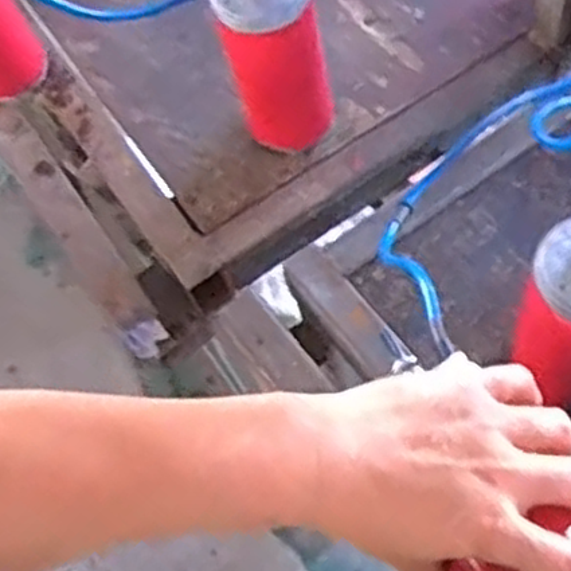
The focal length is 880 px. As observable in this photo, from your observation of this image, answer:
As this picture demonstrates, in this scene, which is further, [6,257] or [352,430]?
[6,257]

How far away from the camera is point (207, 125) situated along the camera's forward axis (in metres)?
0.831

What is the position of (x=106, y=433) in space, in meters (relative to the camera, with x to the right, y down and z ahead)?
(-0.074, 0.063, 0.384)

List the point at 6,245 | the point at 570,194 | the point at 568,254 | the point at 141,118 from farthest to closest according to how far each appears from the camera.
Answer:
the point at 6,245, the point at 141,118, the point at 570,194, the point at 568,254

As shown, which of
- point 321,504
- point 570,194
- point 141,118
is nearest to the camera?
point 321,504

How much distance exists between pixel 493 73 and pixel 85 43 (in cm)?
40.5

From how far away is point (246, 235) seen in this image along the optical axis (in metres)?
0.780

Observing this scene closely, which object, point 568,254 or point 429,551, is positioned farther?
point 568,254

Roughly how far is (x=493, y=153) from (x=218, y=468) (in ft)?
1.545

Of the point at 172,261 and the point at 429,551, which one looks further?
the point at 172,261

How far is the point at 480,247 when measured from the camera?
29.43 inches

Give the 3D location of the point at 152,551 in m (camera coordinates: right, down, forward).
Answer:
(-0.211, 0.431, 1.457)

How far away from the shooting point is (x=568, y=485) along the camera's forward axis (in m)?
0.411

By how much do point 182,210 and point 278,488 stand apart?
0.429 m

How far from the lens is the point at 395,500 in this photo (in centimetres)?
40.5

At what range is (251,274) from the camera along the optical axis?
807 millimetres

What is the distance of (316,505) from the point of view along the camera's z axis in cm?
40.8

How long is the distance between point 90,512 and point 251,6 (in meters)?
0.417

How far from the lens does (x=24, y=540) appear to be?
14.94 inches

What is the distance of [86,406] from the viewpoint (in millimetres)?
385

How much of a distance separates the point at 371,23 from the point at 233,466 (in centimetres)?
58.5

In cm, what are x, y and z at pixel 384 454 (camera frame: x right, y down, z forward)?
(4.7, 8.0, 41.0)

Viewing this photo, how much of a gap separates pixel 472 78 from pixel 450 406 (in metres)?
0.471
